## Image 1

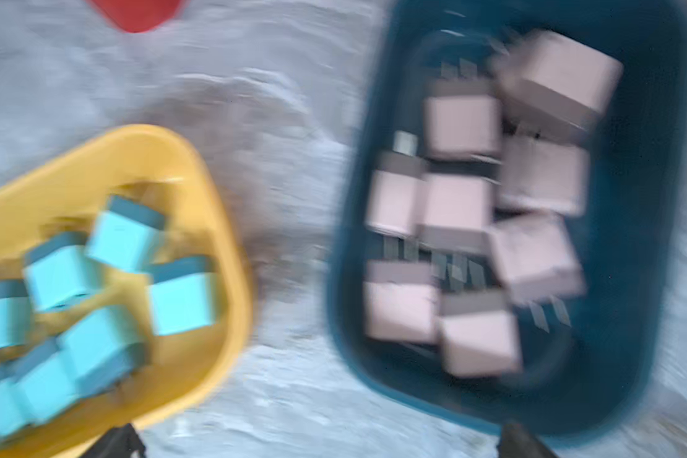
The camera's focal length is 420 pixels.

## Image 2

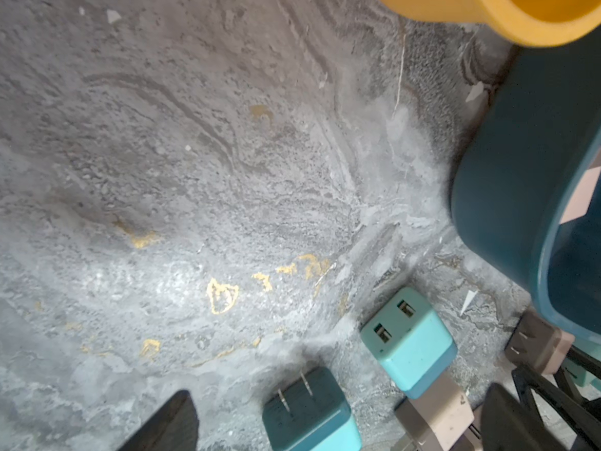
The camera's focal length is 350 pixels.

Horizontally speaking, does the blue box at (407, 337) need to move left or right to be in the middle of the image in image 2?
left
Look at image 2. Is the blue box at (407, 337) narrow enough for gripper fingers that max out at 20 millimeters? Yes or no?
no
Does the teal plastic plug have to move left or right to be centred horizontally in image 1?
right
